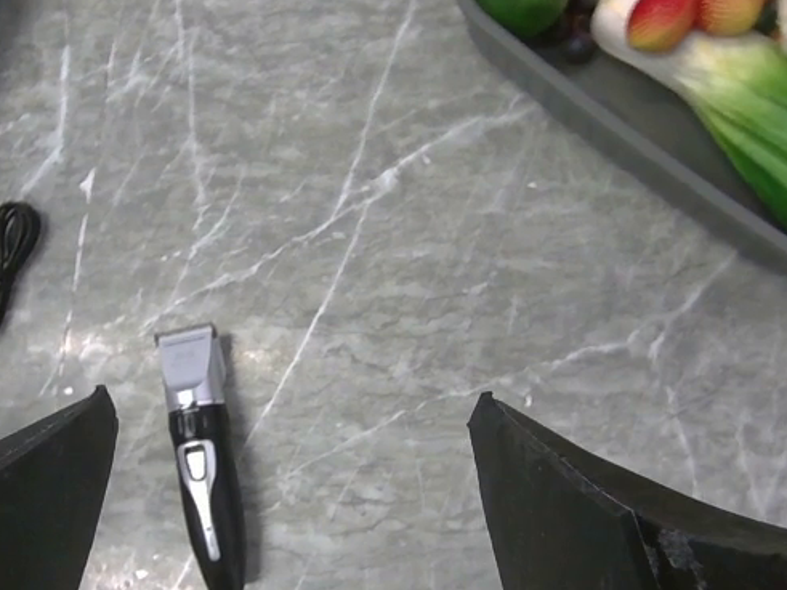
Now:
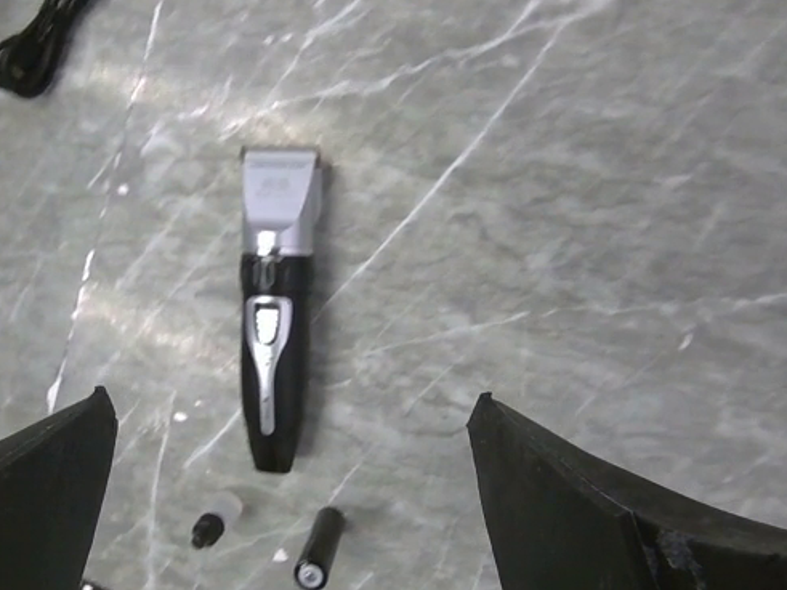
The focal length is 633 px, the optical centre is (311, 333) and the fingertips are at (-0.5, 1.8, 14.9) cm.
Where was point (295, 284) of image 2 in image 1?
[214, 427]
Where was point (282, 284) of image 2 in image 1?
[203, 429]
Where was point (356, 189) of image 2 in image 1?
[250, 349]
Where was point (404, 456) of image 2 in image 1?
[339, 557]
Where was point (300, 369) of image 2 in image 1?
[234, 500]
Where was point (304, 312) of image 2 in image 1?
[227, 451]
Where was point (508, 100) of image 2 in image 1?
[345, 260]
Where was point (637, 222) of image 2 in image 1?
[461, 323]
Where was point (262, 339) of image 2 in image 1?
[195, 476]
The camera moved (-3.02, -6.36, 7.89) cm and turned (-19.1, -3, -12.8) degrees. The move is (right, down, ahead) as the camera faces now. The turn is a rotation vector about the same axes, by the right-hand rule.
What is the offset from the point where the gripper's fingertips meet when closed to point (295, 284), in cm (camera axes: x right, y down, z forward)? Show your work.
In image 1: (214, 427)
Lens distortion: small
Corrected for the turn = (214, 427) rotated by (19.1, 3, 12.8) degrees = (252, 195)
Shift in y = 195 - 284 = -89 px
Pixels from centre = 195 - 333 = -138 px
Depth = (focal length × move down - pixels from centre × move ahead) / shift = (633 × (-6.36) - (-138) × 7.89) / (-89) = (-4025.88 - (-1088.82)) / (-89) = -2937.06 / (-89) = 33.0 cm
Right of the camera = (x - centre x) × depth / focal length = (295 - 311) × 33.0 / 633 = -0.8 cm
Down from the camera = (y - centre y) × depth / focal length = (284 - 333) × 33.0 / 633 = -2.6 cm
Offset = (right, down, depth) - fingertips = (-0.8, -2.6, 33.0) - (-0.5, 1.8, 14.9) = (-0.3, -4.4, 18.1) cm
Between the fingers? no
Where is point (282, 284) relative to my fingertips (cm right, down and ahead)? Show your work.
In image 1: (203, 429)
Lens distortion: small
Corrected for the turn = (203, 429) rotated by (19.1, 3, 12.8) degrees = (241, 195)
Shift in y = 195 - 284 = -89 px
Pixels from centre = 195 - 333 = -138 px
Depth = (focal length × move down - pixels from centre × move ahead) / shift = (633 × (-6.36) - (-138) × 7.89) / (-89) = (-4025.88 - (-1088.82)) / (-89) = -2937.06 / (-89) = 33.0 cm
Right of the camera = (x - centre x) × depth / focal length = (282 - 311) × 33.0 / 633 = -1.5 cm
Down from the camera = (y - centre y) × depth / focal length = (284 - 333) × 33.0 / 633 = -2.6 cm
Offset = (right, down, depth) - fingertips = (-1.5, -2.6, 33.0) - (-0.5, 1.8, 14.9) = (-1.0, -4.4, 18.1) cm
Between the fingers? no
